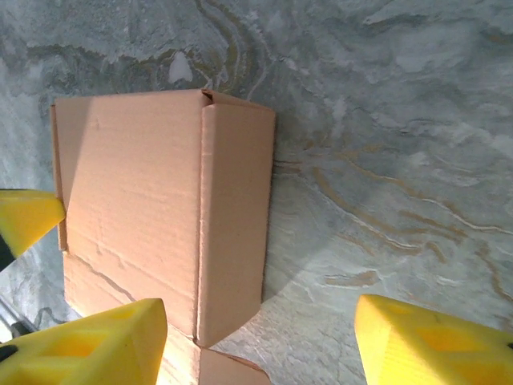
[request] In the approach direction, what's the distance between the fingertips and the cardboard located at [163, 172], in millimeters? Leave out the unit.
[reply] 55
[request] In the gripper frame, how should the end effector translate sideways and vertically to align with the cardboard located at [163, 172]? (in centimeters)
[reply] left by 4.1, up by 2.3
